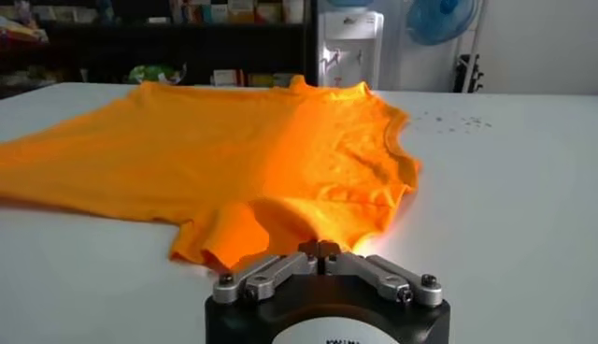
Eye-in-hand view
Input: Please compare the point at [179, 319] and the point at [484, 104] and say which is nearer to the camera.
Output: The point at [179, 319]
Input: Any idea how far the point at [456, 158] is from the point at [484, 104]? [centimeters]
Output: 24.1 cm
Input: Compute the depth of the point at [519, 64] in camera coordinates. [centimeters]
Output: 169.8 cm
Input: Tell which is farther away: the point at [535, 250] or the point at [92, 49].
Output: The point at [92, 49]
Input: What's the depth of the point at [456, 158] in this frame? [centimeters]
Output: 37.2 cm
